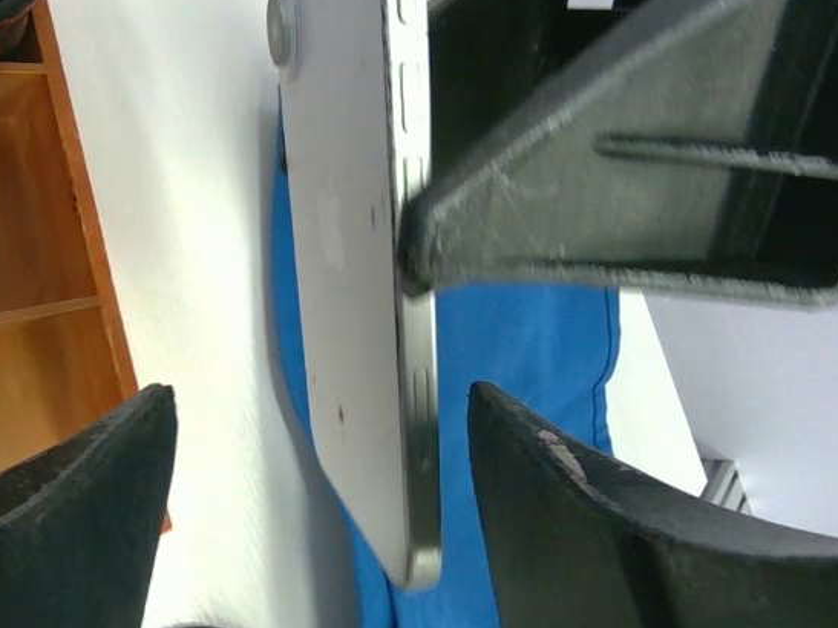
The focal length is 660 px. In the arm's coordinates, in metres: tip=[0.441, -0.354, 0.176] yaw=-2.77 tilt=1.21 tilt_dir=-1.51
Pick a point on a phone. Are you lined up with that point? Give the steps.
Phone: at (346, 0)
Going straight down, the gripper lands at: (319, 395)
Gap right in the picture ≈ -0.028 m (measured parallel to the ground, though from here the point appears right of the landing spot)
Gap up in the picture ≈ 0.061 m
Picture right, in the arm's axes = (cos(yaw), sin(yaw)) = (cos(-2.77), sin(-2.77)) = (-0.932, -0.363)
Picture up, in the arm's axes = (-sin(yaw), cos(yaw)) = (0.363, -0.932)
Move = gap right * picture right + gap up * picture up = -0.028 * (-0.932, -0.363) + 0.061 * (0.363, -0.932) = (0.048, -0.047) m
Goal = tip + move = (0.441, -0.354) + (0.048, -0.047) = (0.489, -0.401) m
Length of the move = sqrt(0.048^2 + (-0.047)^2) = 0.067 m
Lined up (within 0.02 m)? 0.067 >= 0.02, so no
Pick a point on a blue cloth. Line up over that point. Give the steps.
Blue cloth: at (526, 334)
Going straight down, the gripper lands at: (319, 395)
Gap right in the picture ≈ 0.262 m
Gap up in the picture ≈ 0.061 m
Picture right, in the arm's axes = (cos(yaw), sin(yaw)) = (cos(-2.77), sin(-2.77)) = (-0.932, -0.363)
Picture up, in the arm's axes = (-sin(yaw), cos(yaw)) = (0.363, -0.932)
Move = gap right * picture right + gap up * picture up = 0.262 * (-0.932, -0.363) + 0.061 * (0.363, -0.932) = (-0.222, -0.152) m
Goal = tip + move = (0.441, -0.354) + (-0.222, -0.152) = (0.219, -0.506) m
Length of the move = sqrt((-0.222)^2 + (-0.152)^2) = 0.269 m
Lined up to begin with (within 0.02 m)? 0.269 >= 0.02, so no
